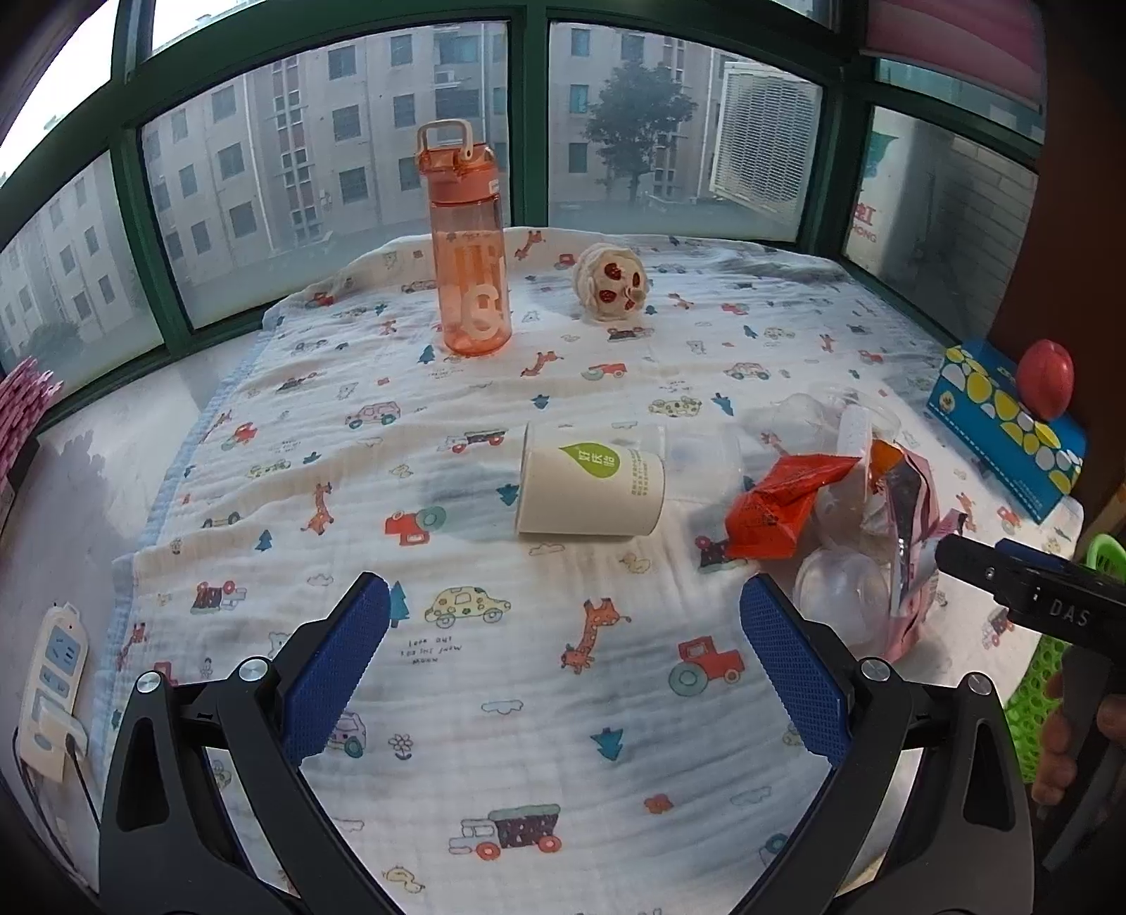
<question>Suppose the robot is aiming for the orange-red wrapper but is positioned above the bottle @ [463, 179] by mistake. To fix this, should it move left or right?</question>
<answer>right</answer>
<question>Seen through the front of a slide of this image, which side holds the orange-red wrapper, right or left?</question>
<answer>right</answer>
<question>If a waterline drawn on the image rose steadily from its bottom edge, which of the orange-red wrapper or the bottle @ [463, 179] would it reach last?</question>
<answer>the bottle</answer>
